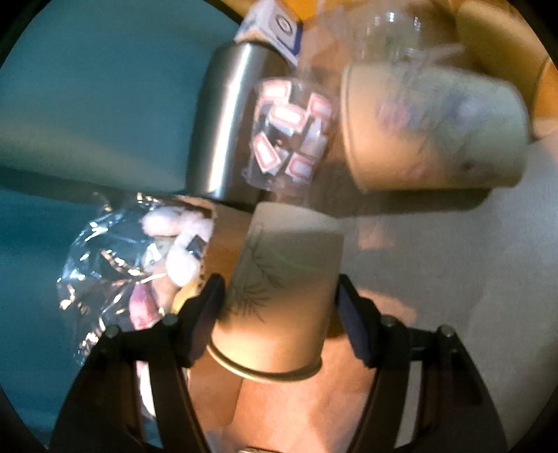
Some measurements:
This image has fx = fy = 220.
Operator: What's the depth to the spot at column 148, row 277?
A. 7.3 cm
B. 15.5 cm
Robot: B
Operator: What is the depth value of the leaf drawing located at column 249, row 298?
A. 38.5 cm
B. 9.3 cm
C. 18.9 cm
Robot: B
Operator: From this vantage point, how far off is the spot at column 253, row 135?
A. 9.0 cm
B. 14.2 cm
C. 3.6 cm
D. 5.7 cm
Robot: B
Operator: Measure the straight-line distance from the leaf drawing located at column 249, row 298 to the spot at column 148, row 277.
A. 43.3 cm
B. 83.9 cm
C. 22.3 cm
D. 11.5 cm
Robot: D
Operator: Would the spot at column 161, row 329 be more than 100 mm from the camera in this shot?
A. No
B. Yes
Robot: A
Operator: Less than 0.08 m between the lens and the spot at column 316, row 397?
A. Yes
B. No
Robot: B
